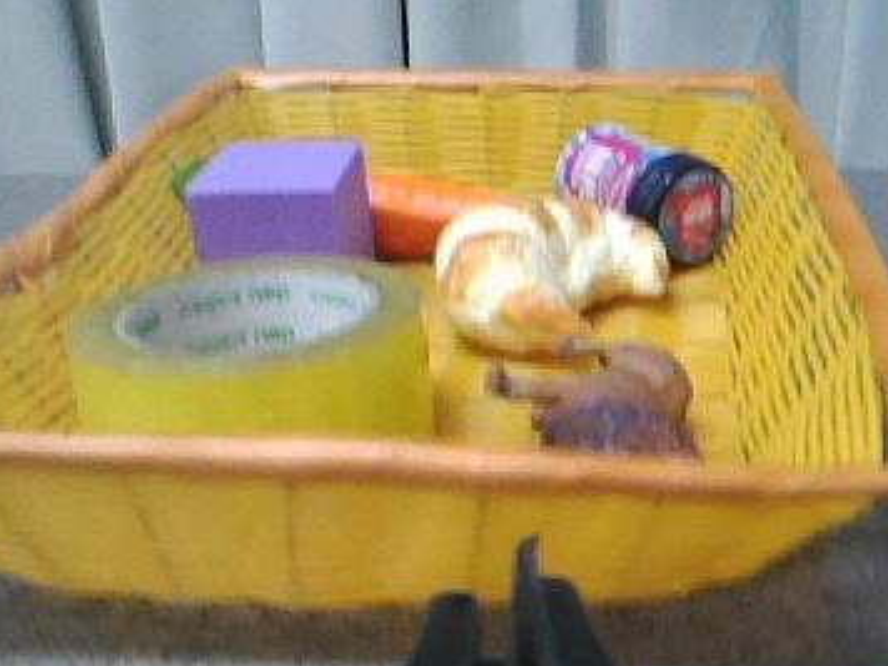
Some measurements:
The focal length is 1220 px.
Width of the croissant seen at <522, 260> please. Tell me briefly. 9.6 cm
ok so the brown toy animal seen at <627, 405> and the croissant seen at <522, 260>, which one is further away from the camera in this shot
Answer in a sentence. The croissant is the more distant one.
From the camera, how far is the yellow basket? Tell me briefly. About 29.7 cm from the camera.
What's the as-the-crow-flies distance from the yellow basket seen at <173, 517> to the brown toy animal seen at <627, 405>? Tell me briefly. 13.1 cm
